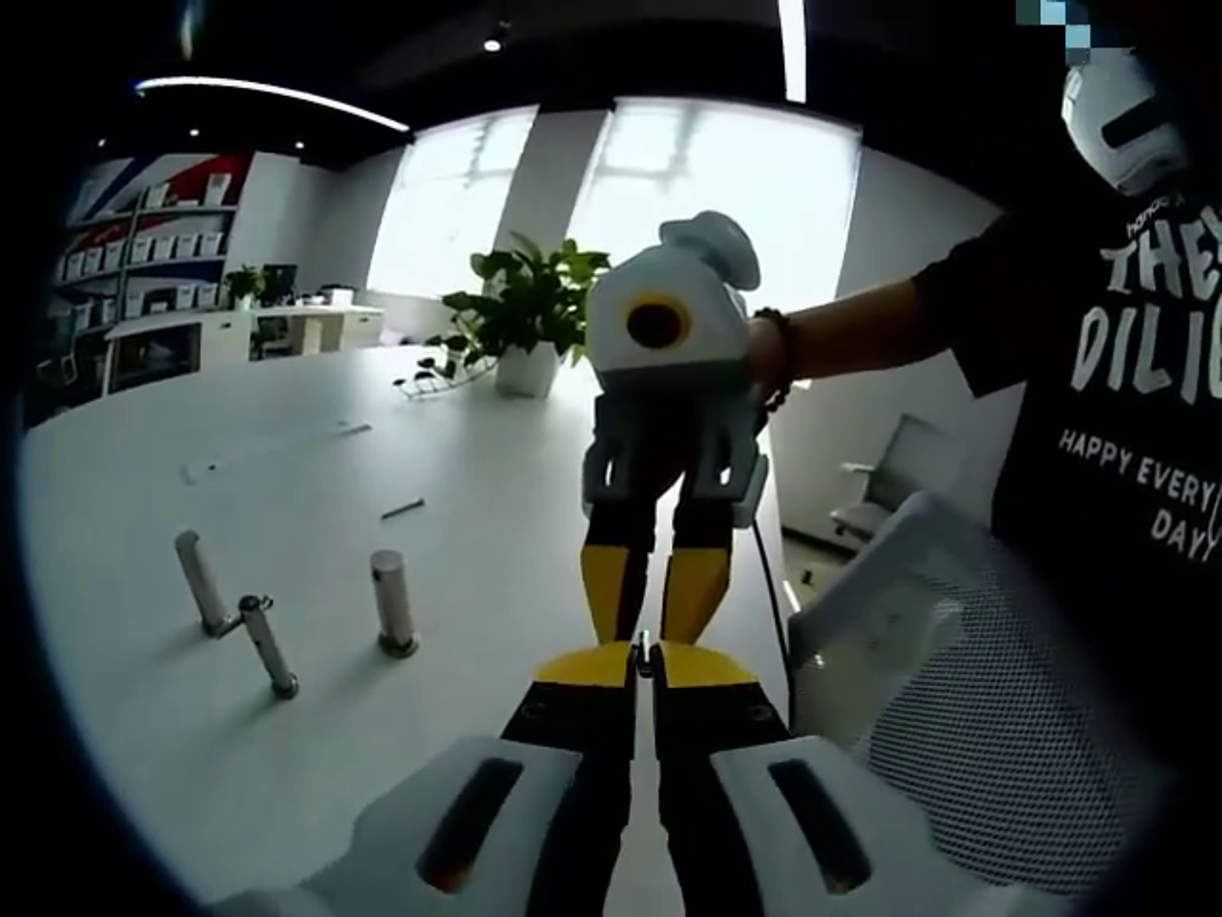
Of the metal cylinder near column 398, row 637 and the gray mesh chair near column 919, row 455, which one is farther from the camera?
gray mesh chair

